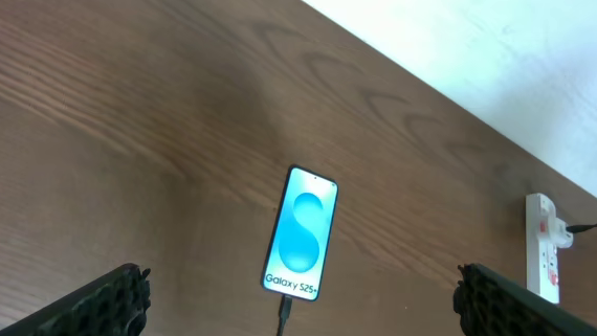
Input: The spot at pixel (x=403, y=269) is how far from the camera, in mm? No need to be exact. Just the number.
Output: 495
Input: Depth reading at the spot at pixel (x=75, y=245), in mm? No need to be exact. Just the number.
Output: 325
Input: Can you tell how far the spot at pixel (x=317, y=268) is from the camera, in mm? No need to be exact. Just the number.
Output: 422
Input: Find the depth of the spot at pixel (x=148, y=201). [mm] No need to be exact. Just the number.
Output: 364
